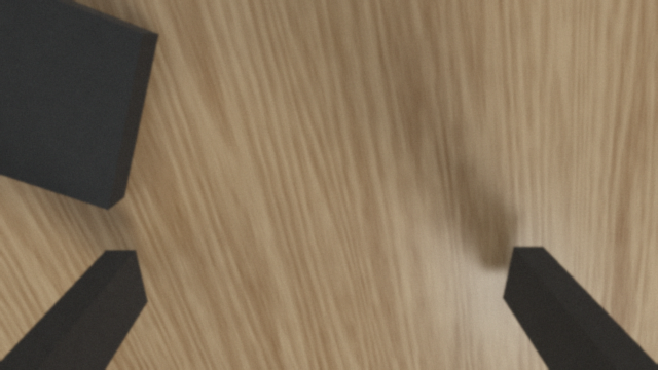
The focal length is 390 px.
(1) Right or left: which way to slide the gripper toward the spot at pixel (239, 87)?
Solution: left
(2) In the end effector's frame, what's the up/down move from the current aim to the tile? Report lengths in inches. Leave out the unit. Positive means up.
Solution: 2.0
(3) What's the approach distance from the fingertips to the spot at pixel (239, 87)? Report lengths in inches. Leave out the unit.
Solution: 0.4
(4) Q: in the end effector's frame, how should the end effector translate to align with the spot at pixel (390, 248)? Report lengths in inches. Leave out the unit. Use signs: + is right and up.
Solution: 0.8, 0.1
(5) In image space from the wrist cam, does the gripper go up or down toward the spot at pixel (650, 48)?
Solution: up
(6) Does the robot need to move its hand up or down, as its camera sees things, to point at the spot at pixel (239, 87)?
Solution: up
